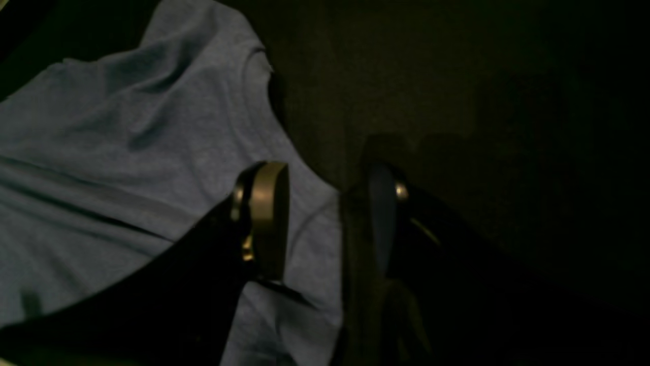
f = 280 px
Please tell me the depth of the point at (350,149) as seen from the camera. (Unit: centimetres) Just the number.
21.3

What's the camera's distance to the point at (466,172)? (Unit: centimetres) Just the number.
18.9

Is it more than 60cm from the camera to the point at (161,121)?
no

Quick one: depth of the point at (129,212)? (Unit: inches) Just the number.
10.5

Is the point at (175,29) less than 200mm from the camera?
no

